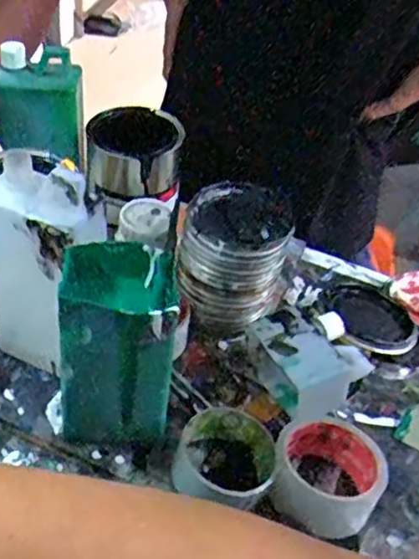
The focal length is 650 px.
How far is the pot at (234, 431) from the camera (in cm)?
56.0
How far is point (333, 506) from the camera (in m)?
0.547
